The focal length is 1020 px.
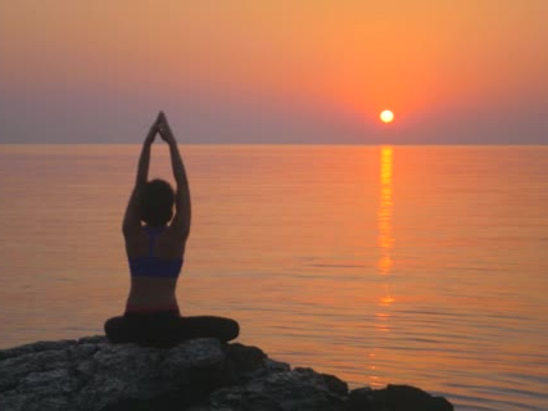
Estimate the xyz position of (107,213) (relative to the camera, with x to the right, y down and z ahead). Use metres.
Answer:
(-7.81, 0.39, 47.52)

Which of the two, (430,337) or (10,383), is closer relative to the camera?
(10,383)

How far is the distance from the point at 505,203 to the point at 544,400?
42.7 metres

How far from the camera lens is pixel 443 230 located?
131ft

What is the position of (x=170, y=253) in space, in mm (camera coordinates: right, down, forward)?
(-911, 422, 8889)

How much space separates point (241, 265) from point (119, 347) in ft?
65.3

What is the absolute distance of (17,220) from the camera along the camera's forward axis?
44.3 m

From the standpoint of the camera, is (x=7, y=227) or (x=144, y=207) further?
(x=7, y=227)

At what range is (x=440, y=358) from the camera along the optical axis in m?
17.2

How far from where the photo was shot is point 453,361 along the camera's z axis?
17.1 metres

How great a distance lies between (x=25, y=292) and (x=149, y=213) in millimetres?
16020

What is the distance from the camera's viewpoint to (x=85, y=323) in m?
20.2

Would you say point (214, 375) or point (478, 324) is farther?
point (478, 324)

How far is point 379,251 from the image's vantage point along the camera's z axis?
32975 mm

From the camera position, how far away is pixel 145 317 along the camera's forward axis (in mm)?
9006

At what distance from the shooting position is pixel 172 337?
9061 mm

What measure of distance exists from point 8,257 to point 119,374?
2314cm

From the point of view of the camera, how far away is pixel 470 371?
1644cm

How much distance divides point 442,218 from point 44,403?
126 feet

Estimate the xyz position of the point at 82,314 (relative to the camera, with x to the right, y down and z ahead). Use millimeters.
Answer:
(-3983, 2259, 21133)

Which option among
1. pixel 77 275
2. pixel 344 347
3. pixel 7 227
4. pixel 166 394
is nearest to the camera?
pixel 166 394

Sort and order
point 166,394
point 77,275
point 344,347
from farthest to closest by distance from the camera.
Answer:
point 77,275 → point 344,347 → point 166,394

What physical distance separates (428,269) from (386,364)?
11.7 metres
